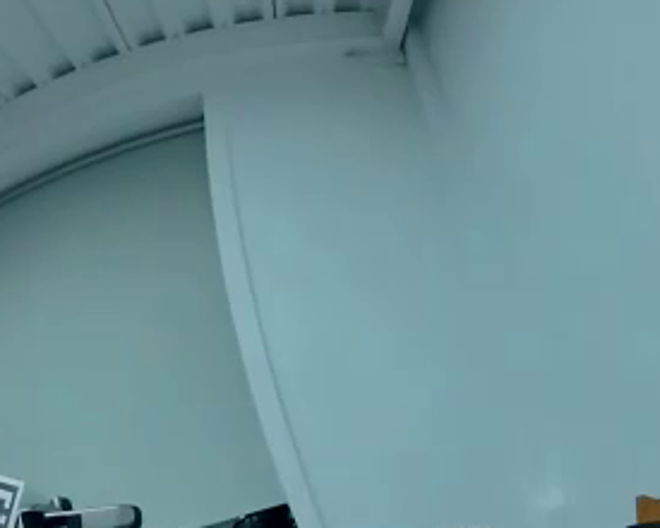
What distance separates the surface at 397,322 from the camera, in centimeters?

Roughly 135.1 centimeters

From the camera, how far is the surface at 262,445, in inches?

Roughly 53.0 inches

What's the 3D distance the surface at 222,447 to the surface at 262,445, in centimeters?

Roughly 16.6 centimeters

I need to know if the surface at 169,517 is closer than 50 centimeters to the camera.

Nope

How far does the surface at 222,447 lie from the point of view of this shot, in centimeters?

Roughly 136.1 centimeters

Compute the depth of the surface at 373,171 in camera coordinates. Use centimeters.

Roughly 155.3 centimeters

